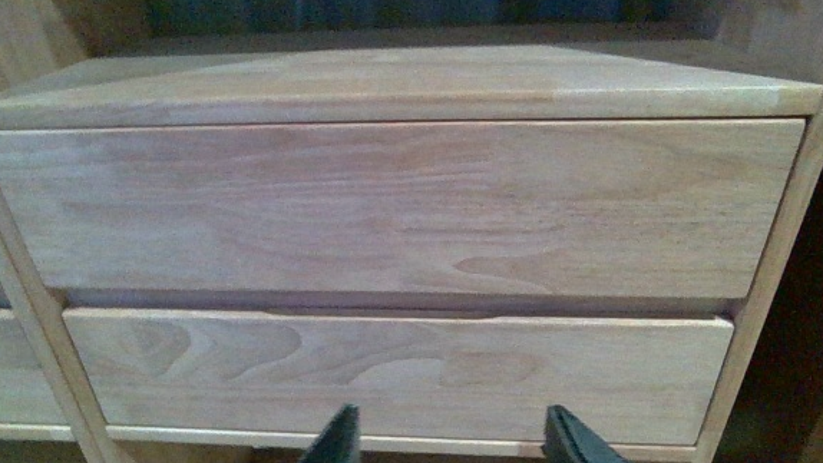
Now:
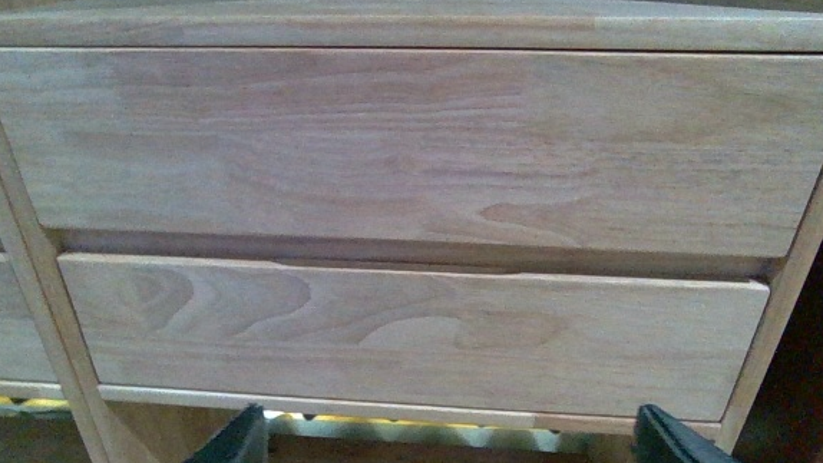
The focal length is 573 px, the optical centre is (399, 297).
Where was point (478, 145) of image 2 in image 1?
[450, 206]
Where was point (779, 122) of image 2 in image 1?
[731, 179]
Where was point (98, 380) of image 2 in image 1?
[105, 422]
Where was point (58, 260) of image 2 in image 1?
[62, 315]
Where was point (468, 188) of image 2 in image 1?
[443, 244]
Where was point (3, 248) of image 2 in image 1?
[11, 307]
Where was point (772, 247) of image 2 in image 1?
[732, 289]
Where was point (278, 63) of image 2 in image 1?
[259, 139]
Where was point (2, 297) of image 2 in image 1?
[11, 350]
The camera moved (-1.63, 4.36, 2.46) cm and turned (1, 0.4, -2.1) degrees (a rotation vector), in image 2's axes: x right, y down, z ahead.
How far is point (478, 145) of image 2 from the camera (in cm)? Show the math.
Same point in image 1: (450, 206)
Lens distortion: small
With the camera's turn undone = (450, 206) rotated by (-1, -0.4, 2.1) degrees = (449, 218)
Parallax in y = 218 − 145 = 73 px
Pixels from centre = 218 − 297 = -79 px
Depth = (focal length × move down − pixels from centre × move ahead) ÷ parallax = (573 × 4.36 − (-79) × 2.46) ÷ 73 = (2498.28 − (-194.34)) ÷ 73 = 2692.62 ÷ 73 = 36.9 cm
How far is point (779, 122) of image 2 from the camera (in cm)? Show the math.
Same point in image 1: (731, 179)
Lens distortion: small
With the camera's turn undone = (731, 179) rotated by (-1, -0.4, 2.1) degrees = (728, 202)
Parallax in y = 202 − 122 = 80 px
Pixels from centre = 202 − 297 = -95 px
Depth = (focal length × move down − pixels from centre × move ahead) ÷ parallax = (573 × 4.36 − (-95) × 2.46) ÷ 80 = (2498.28 − (-233.7)) ÷ 80 = 2731.98 ÷ 80 = 34.1 cm
